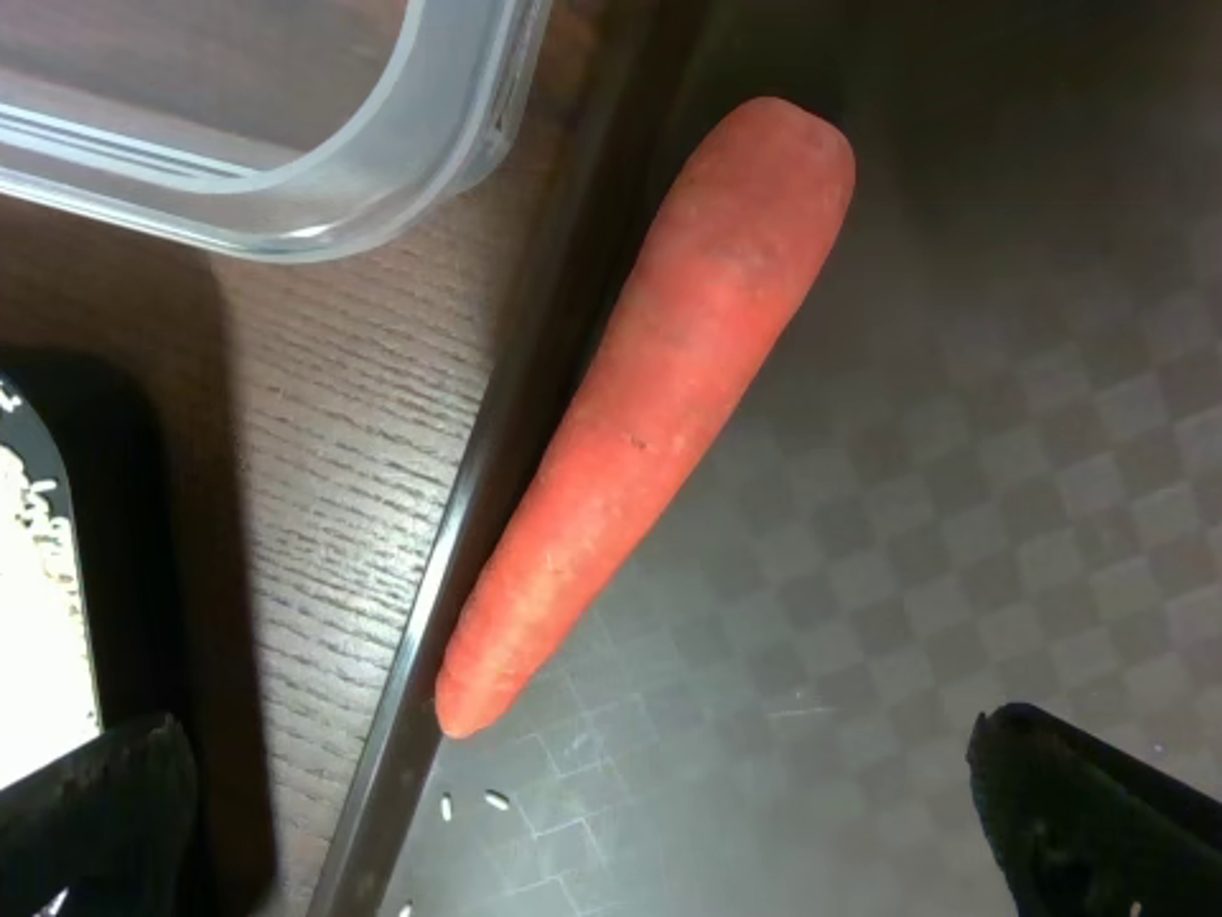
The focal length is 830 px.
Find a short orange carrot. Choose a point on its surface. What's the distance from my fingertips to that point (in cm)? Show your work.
Where the fingertips would meet: pixel (576, 753), depth ≈ 9.5 cm
Short orange carrot: pixel (749, 217), depth ≈ 13.5 cm
Forward = object depth − fingertip depth = 13.5 − 9.5 = 4.0 cm
Right of the fingertips ≈ 2.8 cm
Down from the fingertips ≈ -7.3 cm
Distance = √(forward² + right² + down²) = √(4.0² + 2.8² + (-7.3)²) = 8.8 cm
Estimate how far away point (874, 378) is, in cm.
17.0
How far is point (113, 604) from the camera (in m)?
0.155
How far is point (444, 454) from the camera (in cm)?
18.0
